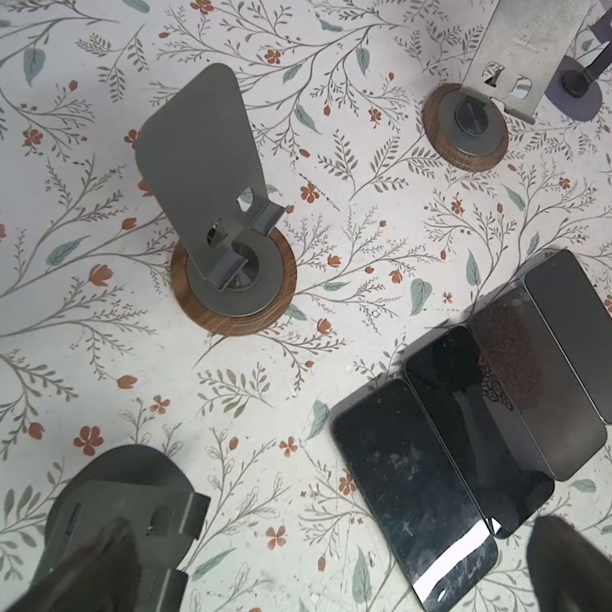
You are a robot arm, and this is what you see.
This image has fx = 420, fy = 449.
Operator: The dark phone at pixel 403,471 is fixed in place; which horizontal direction should the wood-rimmed disc at pixel 229,326 be shifted to reach it?
Robot: right
Operator: For the wood-rimmed disc at pixel 229,326, the stationary target, which direction must the black phone at pixel 465,401 be moved horizontally in the image?
Robot: left
Operator: Should the dark phone at pixel 403,471 go down or up in the frame in order to reach the wood-rimmed disc at pixel 229,326?
Robot: up
